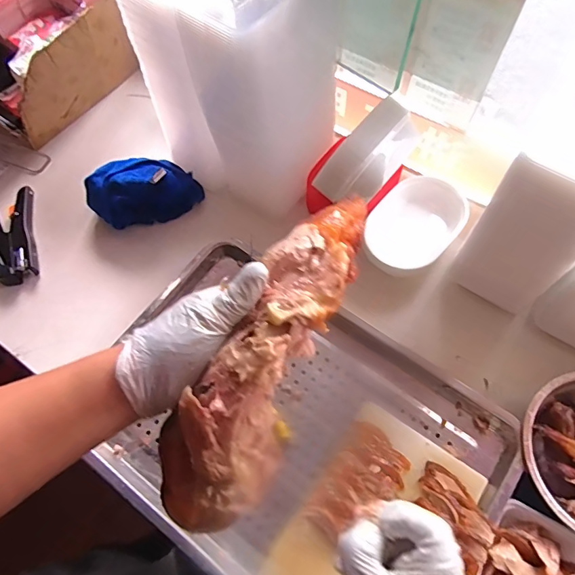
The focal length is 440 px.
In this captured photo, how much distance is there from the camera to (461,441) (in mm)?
533

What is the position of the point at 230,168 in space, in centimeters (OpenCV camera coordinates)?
(-9.0, -18.8, 69.9)

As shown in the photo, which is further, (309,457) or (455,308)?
(455,308)

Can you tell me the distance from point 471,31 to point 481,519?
56.1 cm

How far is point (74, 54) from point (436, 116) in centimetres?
58.5

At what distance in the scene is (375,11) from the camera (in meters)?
0.597

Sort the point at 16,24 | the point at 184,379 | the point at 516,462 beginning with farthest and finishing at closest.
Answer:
the point at 16,24 > the point at 516,462 > the point at 184,379

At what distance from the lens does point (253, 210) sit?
0.724 metres

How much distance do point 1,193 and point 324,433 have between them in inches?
26.69

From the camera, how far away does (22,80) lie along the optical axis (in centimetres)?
69.8

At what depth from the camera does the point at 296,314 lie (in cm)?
30.8

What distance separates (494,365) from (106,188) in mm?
630

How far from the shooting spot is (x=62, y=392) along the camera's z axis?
0.312 m

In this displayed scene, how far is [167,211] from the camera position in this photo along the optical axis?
731 millimetres

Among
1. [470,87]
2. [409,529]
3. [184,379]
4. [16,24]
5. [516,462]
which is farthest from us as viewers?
[16,24]

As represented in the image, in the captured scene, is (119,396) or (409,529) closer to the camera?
(409,529)

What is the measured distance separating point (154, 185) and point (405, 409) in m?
0.492

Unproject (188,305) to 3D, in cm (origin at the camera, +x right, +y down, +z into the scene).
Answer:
(-7.4, 1.3, 33.0)

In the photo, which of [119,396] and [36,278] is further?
[36,278]

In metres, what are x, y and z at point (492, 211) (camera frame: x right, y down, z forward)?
(0.238, -0.088, 0.513)

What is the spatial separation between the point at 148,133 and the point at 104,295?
0.320 meters

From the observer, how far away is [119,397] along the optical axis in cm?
32.3

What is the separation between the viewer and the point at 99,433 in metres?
0.328
